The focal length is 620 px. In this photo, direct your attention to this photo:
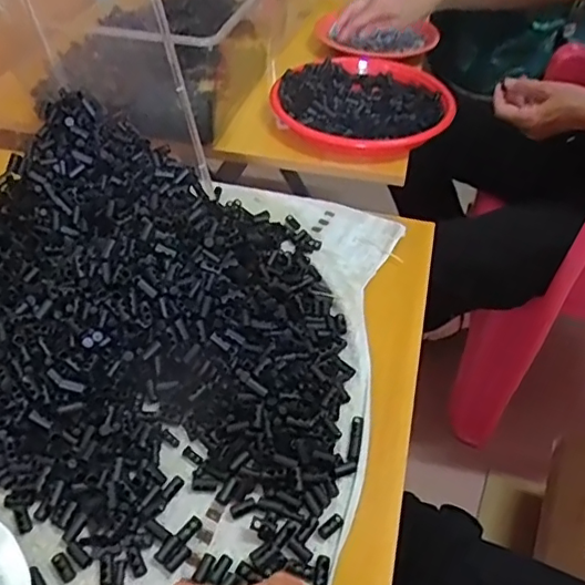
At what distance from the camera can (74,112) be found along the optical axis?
60.4cm

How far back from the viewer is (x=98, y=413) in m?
0.472

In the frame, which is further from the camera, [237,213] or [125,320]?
[237,213]

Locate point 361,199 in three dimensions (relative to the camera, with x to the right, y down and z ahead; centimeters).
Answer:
(12.5, -16.7, 112.0)

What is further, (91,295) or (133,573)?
(91,295)

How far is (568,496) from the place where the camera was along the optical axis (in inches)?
30.32

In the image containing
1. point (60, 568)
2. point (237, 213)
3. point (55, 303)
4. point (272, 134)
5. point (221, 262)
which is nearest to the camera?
point (60, 568)

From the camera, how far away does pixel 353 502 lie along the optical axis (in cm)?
44.2

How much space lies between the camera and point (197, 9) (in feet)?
3.321

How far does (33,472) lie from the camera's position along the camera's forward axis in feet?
1.440

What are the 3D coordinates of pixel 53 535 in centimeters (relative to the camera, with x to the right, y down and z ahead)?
(-16.2, 16.5, 42.1)

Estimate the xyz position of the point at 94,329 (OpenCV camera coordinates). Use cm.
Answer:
(-15.8, 3.0, 49.5)

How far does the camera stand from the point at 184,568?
16.12 inches

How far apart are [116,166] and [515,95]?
52.2 cm

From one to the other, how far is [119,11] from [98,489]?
736 mm

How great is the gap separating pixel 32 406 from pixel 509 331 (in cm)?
70.0

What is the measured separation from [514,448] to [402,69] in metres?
0.616

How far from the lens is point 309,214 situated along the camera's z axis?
0.677 m

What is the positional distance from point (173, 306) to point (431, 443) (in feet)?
2.126

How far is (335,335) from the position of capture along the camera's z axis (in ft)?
1.791

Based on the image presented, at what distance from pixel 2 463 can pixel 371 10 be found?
2.909 feet

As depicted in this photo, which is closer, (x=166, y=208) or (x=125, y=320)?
(x=125, y=320)

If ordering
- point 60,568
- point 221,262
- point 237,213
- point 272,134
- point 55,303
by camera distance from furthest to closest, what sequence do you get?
point 272,134 > point 237,213 > point 221,262 > point 55,303 > point 60,568
